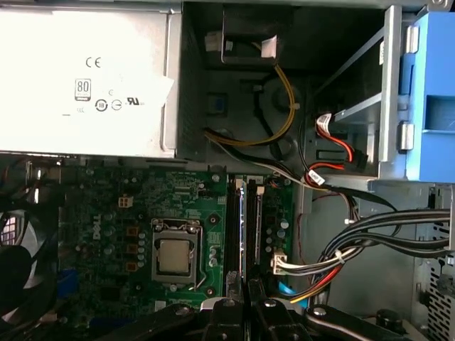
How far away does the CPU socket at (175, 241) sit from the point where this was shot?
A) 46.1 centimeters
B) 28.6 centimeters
B) 28.6 centimeters

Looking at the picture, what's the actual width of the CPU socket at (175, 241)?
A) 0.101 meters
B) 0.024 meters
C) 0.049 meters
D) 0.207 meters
C) 0.049 meters

